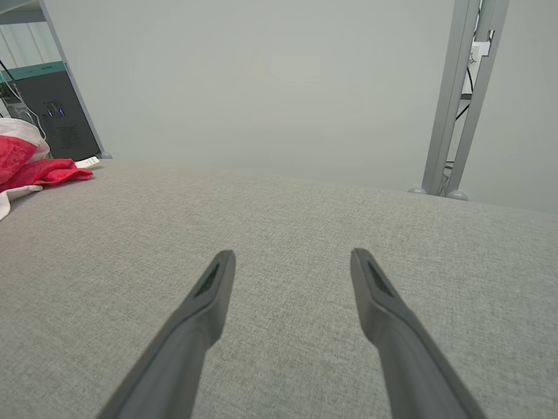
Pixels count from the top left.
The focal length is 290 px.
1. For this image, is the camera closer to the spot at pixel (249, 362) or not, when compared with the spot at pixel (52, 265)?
Yep
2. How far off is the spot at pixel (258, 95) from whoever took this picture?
63 cm
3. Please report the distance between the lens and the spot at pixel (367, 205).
27 cm
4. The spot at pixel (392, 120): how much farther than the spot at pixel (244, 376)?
40 cm
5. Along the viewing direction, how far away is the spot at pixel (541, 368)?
12 cm
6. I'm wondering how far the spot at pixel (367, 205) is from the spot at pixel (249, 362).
18 cm
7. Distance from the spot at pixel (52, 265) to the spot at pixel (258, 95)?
52 cm
